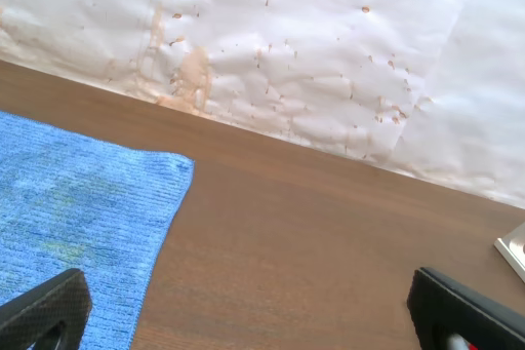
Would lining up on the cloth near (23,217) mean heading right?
Nope.
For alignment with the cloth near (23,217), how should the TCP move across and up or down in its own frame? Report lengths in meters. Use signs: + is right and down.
-0.214, 0.104
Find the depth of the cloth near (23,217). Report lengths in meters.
0.306
